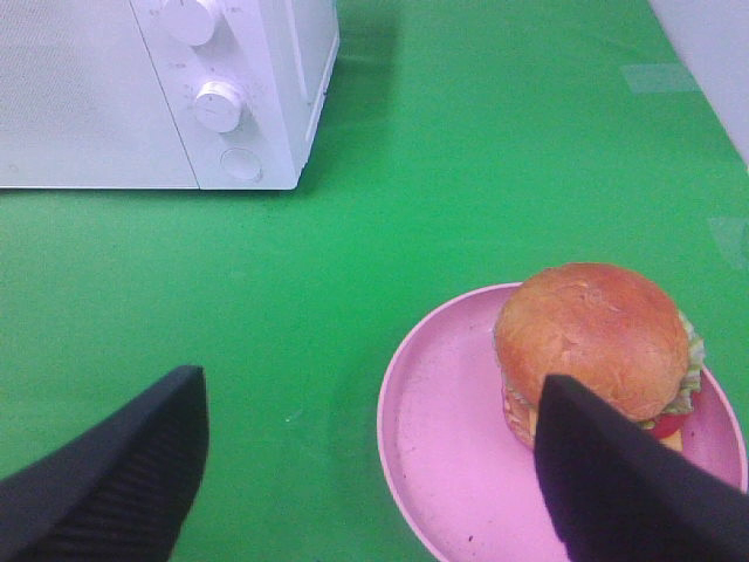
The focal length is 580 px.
Starting from the current fingertip position, how should the arm move in the gripper frame to reach the round pink plate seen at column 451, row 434 (mm)?
52 mm to the right / 163 mm down / 204 mm forward
Which way is the burger from the fingertips, left or right, and how far (mm)?
112 mm to the right
Would the gripper still be short of the burger after advancing 300 mm in the direction it points?
no
